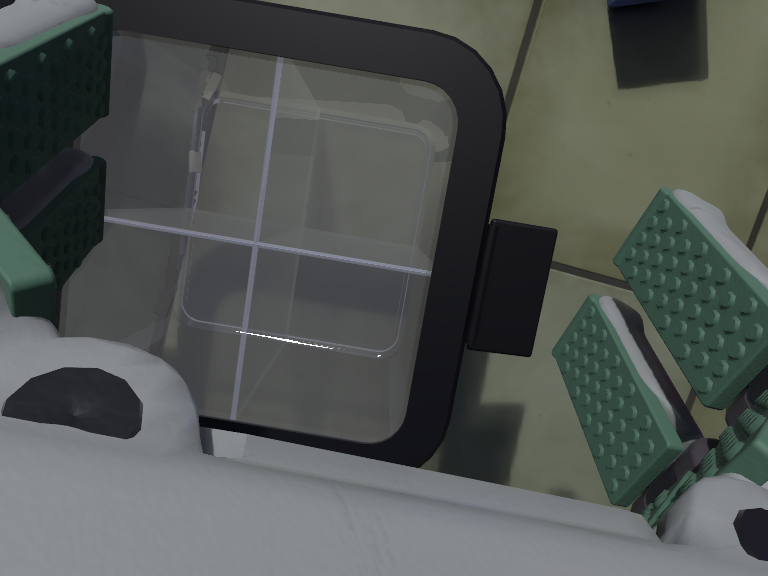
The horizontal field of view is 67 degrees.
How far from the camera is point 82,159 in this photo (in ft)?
0.377

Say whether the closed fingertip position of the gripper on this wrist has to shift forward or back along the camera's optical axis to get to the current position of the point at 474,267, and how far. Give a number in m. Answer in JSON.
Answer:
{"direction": "forward", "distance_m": 0.050}

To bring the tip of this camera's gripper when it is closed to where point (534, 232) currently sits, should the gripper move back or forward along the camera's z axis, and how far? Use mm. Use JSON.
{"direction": "forward", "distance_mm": 51}

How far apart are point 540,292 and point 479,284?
0.80 inches

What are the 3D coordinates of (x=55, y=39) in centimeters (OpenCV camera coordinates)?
(-4.9, -3.7, 8.6)

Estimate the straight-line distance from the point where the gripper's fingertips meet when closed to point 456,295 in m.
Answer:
0.060

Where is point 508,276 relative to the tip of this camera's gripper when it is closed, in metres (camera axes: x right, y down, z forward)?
(0.041, 0.013, 0.053)

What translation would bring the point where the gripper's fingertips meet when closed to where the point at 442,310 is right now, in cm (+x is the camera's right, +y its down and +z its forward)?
(2.0, 2.4, 5.2)

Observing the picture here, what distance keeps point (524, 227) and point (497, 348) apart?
0.128 feet

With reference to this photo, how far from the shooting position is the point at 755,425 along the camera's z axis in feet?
0.220

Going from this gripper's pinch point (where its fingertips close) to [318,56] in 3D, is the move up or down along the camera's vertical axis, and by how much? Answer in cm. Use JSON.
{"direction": "up", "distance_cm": 5.1}

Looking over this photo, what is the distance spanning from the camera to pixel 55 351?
0.135 ft

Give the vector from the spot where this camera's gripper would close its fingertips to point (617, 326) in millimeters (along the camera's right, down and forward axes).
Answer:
(55, 25, 4)

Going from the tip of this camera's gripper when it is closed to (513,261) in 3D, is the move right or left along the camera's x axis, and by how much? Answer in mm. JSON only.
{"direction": "right", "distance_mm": 42}

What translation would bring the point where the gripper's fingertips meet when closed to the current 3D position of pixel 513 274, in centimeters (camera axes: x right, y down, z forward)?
(4.2, 1.3, 5.3)

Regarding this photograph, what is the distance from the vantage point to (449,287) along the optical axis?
0.179 m

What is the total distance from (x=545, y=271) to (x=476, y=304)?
0.024 meters

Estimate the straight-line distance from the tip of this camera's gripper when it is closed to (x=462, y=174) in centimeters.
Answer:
5.5

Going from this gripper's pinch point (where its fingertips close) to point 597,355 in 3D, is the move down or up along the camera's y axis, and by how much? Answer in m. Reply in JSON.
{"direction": "down", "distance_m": 0.032}

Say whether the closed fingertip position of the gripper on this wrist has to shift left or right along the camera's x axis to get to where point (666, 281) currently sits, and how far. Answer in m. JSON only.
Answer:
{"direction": "right", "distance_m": 0.058}
